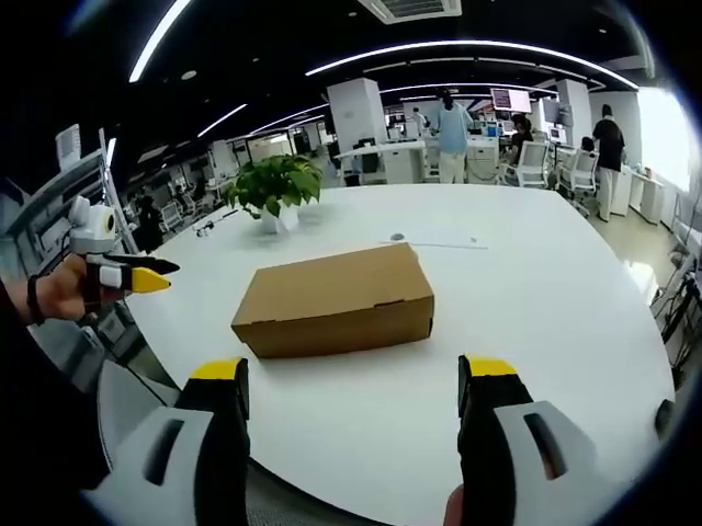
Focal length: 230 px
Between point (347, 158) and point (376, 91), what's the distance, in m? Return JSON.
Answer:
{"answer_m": 2.227}
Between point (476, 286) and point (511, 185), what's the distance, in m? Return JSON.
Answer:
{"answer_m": 2.359}
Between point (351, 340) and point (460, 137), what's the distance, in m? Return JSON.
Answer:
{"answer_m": 2.712}
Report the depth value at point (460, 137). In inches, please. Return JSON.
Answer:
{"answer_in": 86.2}
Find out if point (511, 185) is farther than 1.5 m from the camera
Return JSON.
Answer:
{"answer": true}
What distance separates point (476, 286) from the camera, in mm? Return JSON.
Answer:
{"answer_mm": 402}
